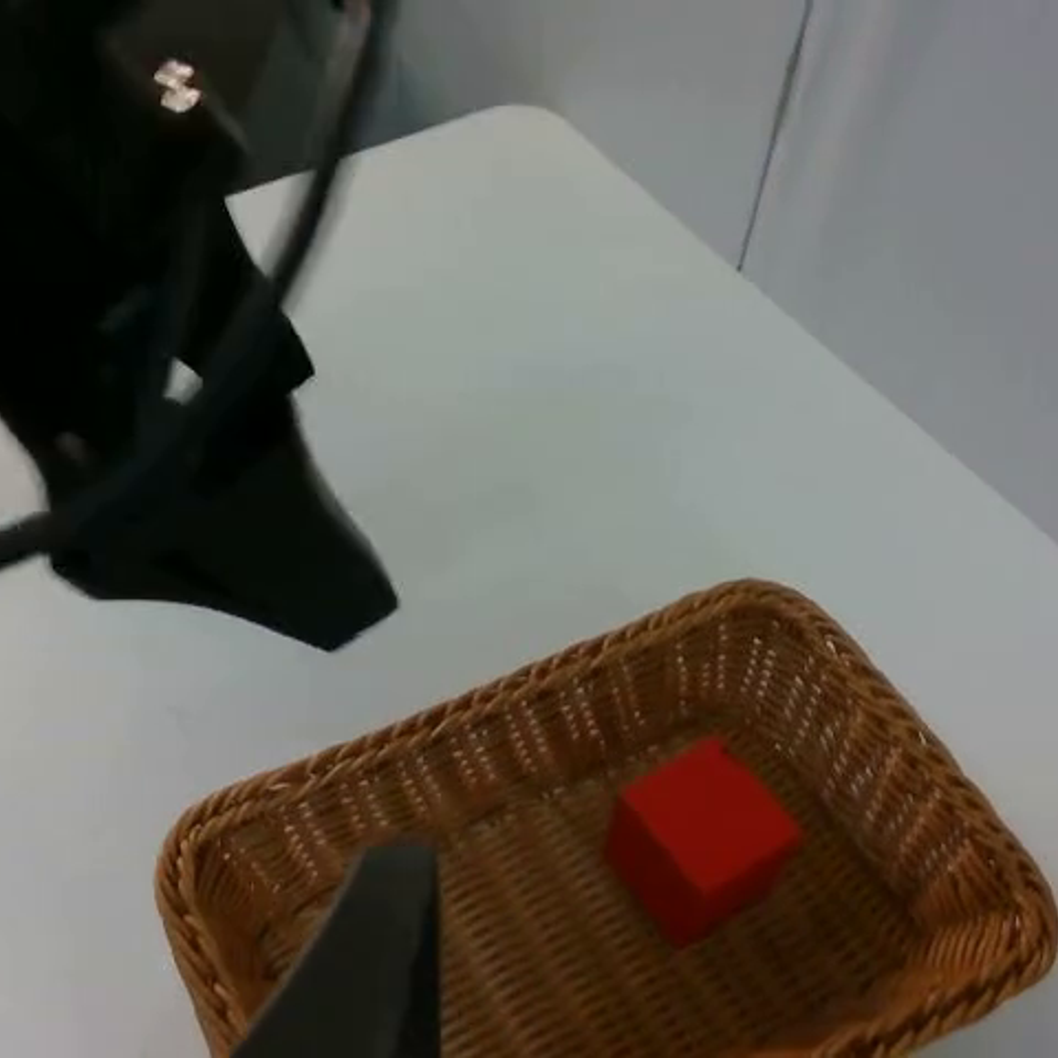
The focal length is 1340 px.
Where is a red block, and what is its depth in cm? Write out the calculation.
Position in the image: (702, 843)
Edge pixels: (632, 889), (765, 788)
Size in pixels = √((765 - 632)² + (889 - 788)²) = 167 px
Actual size ≈ 6.6 cm
Distance = focal length · actual size / size in pixels = 1340 · 6.6 / 167 = 53.0 cm
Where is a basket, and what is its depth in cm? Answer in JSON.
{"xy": [911, 915], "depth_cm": 52.6}
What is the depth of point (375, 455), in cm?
68.2
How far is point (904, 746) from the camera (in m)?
0.518
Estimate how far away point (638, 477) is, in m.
0.682
